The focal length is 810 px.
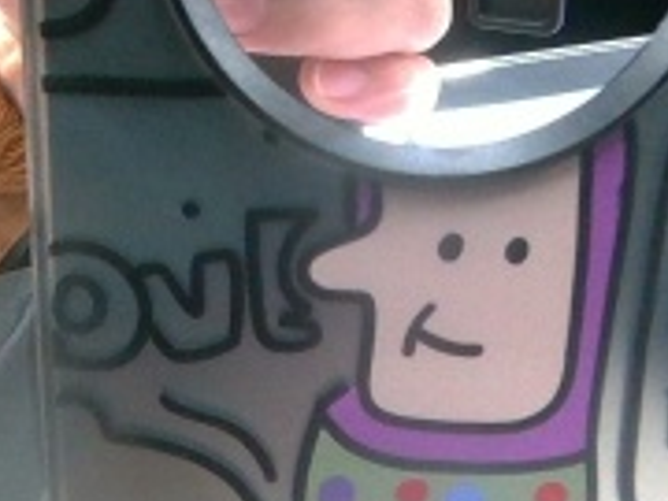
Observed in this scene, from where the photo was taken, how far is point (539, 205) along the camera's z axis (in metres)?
0.074

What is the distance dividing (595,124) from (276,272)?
32 mm

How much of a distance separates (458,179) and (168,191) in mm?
26

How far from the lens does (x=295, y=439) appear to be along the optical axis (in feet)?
0.257

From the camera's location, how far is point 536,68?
36.4 cm

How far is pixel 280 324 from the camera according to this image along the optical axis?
0.076m

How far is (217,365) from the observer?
76 mm

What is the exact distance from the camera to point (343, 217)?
0.073m

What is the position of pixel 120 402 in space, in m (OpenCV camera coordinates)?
(-0.020, 0.015, 0.077)

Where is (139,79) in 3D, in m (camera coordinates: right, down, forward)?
(-0.017, -0.015, 0.071)

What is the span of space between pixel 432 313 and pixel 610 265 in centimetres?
1.7

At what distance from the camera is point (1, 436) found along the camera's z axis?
7.4cm

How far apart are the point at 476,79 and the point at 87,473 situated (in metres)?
0.320

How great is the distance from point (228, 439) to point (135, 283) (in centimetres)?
1.8

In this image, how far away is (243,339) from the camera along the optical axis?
0.076m

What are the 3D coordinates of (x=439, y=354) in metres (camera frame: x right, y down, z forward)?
(0.010, 0.010, 0.077)

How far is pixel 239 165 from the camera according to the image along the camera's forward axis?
0.237 ft
